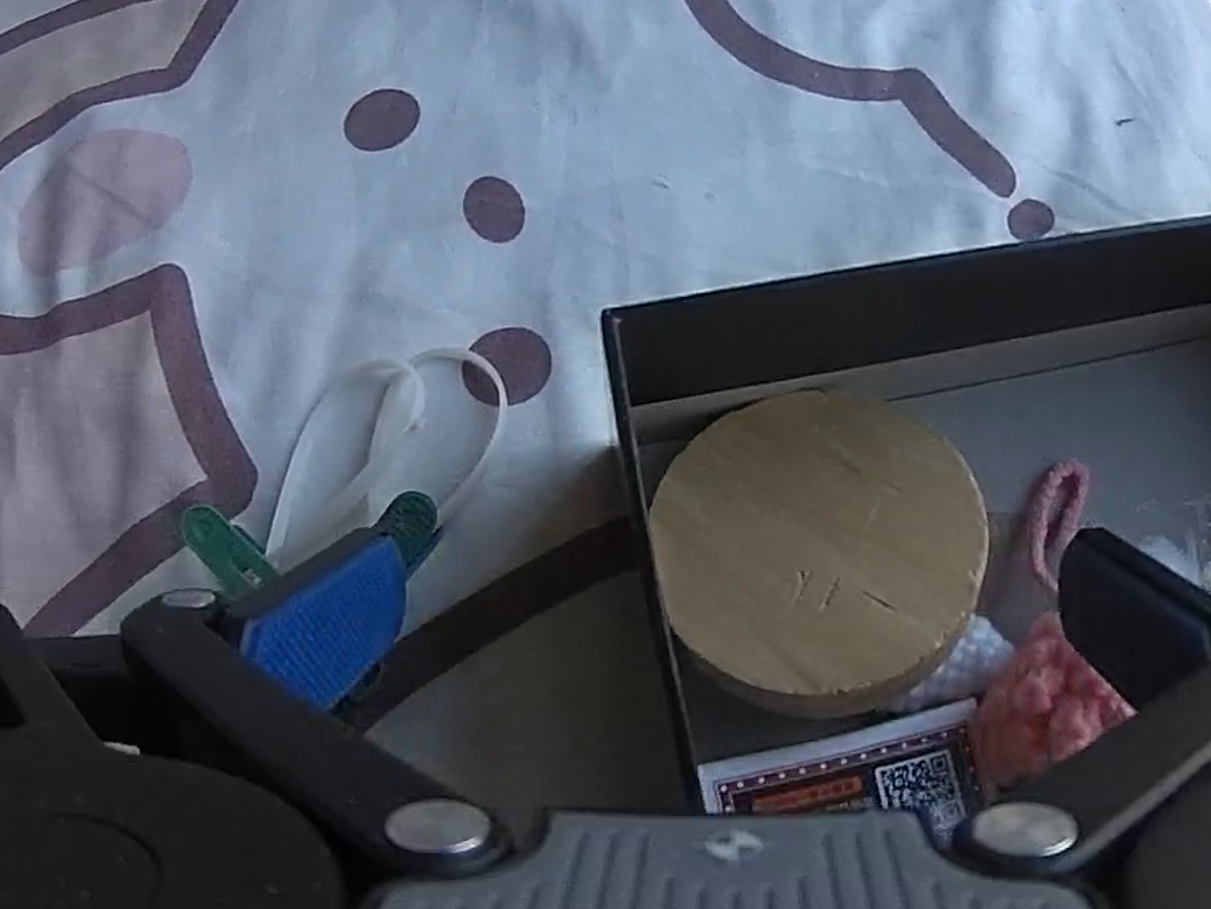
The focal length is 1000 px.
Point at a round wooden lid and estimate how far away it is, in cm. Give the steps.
Location: (817, 534)
Opposite edges: (662, 591), (985, 514)
Apparent span = sqrt((985 - 662)^2 + (591 - 514)^2) = 332 px
Real span: about 6.4 cm
Distance from the camera = focal length * real span / apparent span = 1000 * 6.4 / 332 = 19.3 cm
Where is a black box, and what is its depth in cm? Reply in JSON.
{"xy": [1187, 360], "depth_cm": 23.6}
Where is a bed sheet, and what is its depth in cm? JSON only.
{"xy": [493, 23], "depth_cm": 27.1}
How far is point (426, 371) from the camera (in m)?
0.223
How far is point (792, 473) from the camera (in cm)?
19.5
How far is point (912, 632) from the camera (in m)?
0.175
